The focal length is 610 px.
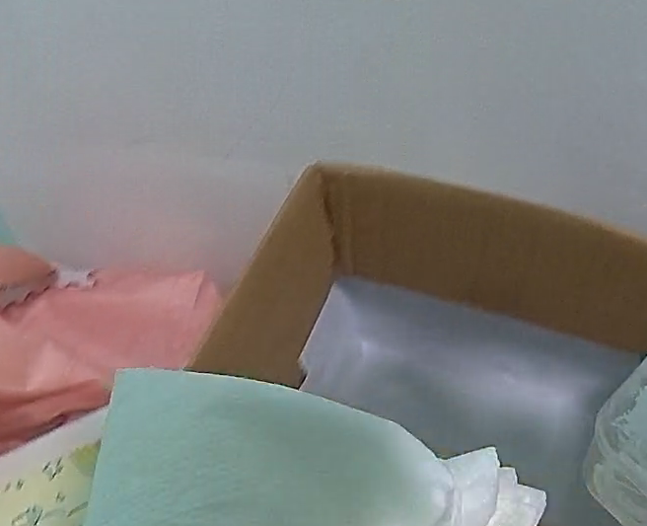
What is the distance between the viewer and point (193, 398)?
0.356 ft

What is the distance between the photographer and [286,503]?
97 mm

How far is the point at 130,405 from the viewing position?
0.359 feet

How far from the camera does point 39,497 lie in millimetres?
335

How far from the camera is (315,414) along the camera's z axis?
0.348 ft

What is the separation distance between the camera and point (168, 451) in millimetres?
103

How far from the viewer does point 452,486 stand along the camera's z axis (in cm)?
10.3

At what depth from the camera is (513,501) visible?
105mm
